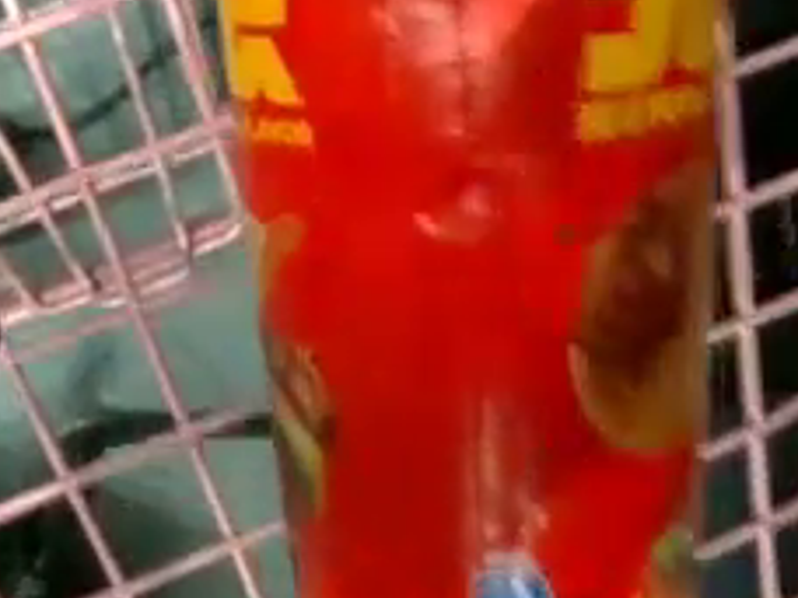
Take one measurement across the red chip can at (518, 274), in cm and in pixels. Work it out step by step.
True size ≈ 5.8 cm
Endpoints: (260, 274), (715, 274)
Size in pixels = 715 - 260 = 455 px
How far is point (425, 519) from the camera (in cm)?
14.8
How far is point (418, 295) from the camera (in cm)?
13.5
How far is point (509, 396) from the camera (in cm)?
13.9
